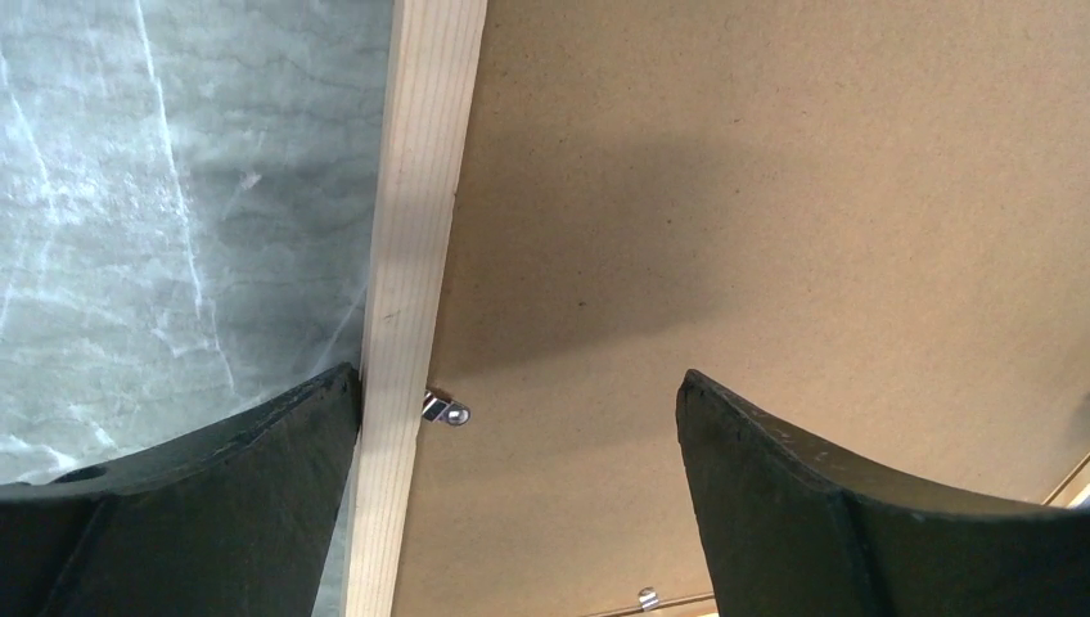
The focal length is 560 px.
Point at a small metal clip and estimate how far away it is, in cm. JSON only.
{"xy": [444, 410], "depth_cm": 16.3}
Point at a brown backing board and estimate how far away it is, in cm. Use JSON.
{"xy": [774, 192], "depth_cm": 16.1}
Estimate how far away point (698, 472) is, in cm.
12.8
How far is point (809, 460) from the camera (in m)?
0.085
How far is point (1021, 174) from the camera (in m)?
0.191
